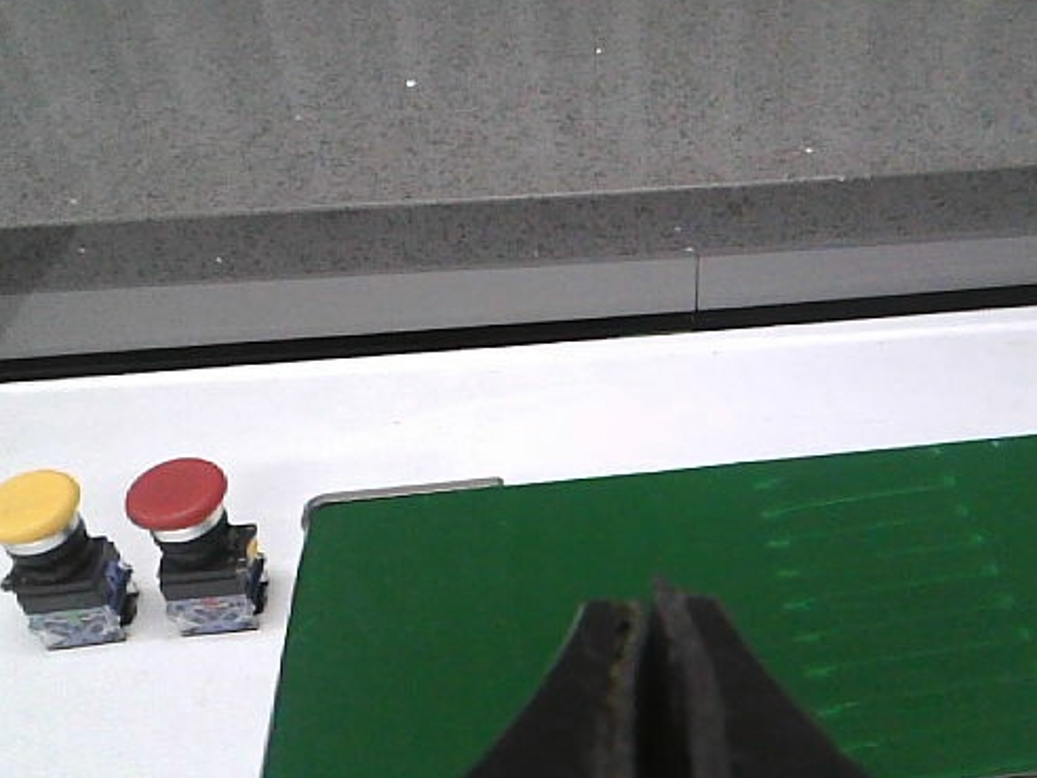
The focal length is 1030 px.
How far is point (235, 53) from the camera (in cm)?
68.8
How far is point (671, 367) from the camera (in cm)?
58.2
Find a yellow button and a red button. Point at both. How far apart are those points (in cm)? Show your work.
Yellow button: pixel (30, 507), depth ≈ 40.9 cm
Red button: pixel (173, 496), depth ≈ 41.4 cm
Gap in the image plane ≈ 5.4 cm
Depth gap = 41.4 − 40.9 = 0.5 cm
Straight-line distance = √(gap in the image plane² + depth gap²) = √(5.4² + 0.5²) = 5.4 cm
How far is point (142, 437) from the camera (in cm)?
55.0
